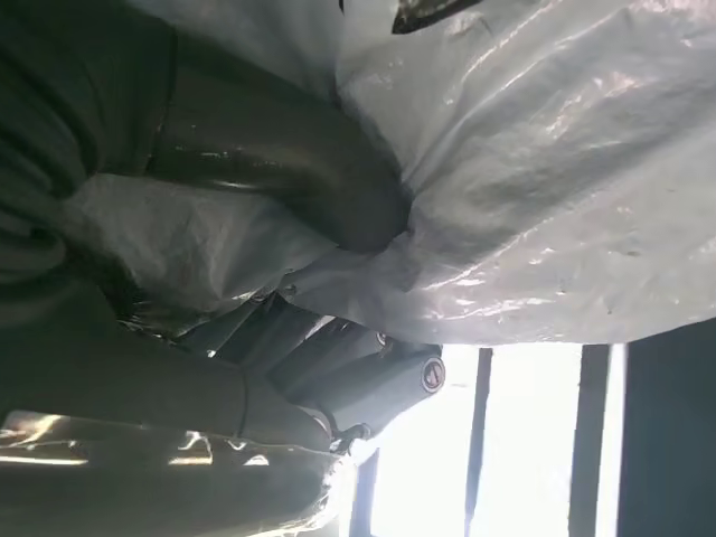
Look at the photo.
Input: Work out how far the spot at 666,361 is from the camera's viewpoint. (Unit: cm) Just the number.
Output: 20.8
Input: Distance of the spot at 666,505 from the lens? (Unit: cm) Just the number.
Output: 20.0
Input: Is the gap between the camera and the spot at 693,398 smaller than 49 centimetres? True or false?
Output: True
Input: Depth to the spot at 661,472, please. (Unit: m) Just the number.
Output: 0.202
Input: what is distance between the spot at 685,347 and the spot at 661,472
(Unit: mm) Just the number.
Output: 57
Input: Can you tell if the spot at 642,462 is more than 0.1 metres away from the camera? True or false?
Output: True
